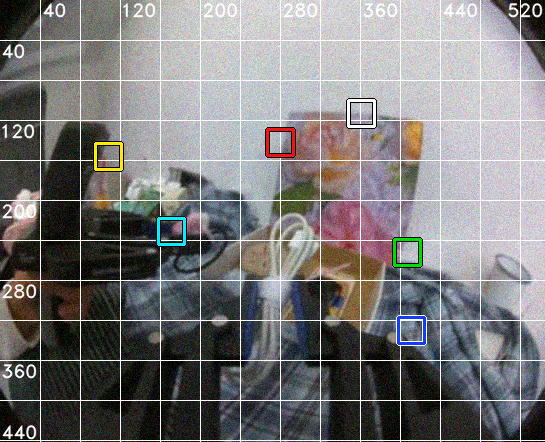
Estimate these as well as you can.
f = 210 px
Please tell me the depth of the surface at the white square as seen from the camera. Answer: roughly 34.1 centimetres
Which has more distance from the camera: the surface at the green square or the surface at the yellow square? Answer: the surface at the yellow square
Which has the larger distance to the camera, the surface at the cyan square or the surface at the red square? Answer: the surface at the red square
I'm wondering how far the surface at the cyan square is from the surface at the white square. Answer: roughly 38.7 centimetres
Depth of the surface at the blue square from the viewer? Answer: roughly 21.2 centimetres
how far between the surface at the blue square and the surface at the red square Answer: roughly 46.8 centimetres
